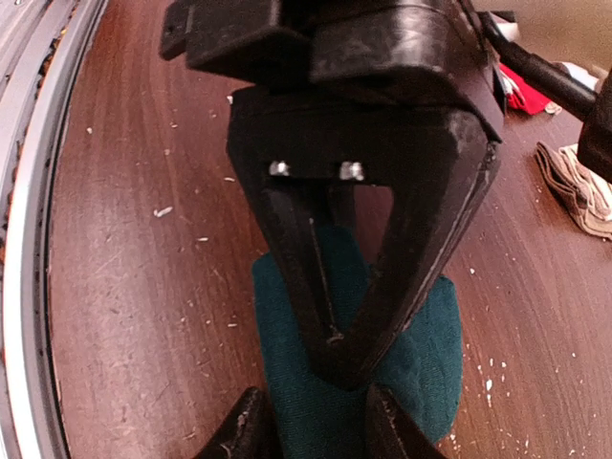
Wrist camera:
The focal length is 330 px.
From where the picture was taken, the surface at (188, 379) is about 102 mm away.
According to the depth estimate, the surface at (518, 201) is 200 mm from the camera.
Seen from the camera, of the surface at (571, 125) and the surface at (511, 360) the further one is the surface at (571, 125).
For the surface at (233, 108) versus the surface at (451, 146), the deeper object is the surface at (233, 108).
